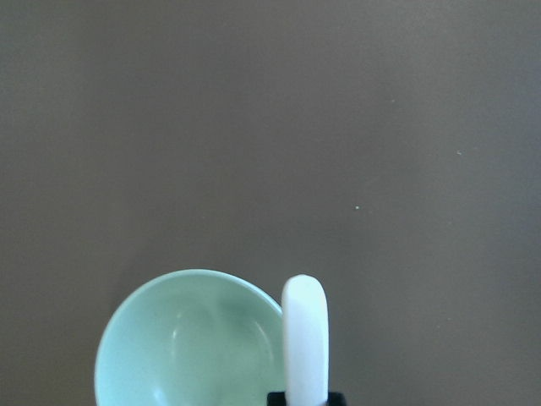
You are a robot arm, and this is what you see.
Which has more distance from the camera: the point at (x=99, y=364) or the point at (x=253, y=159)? The point at (x=253, y=159)
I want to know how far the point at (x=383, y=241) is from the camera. 26.5 centimeters
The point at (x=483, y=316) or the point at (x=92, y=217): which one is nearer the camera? The point at (x=483, y=316)
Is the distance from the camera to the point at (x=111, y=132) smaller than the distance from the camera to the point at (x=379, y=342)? Nope
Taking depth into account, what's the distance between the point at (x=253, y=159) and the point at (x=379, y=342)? 15.4 centimeters
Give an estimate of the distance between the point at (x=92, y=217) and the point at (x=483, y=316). 28.9 centimeters
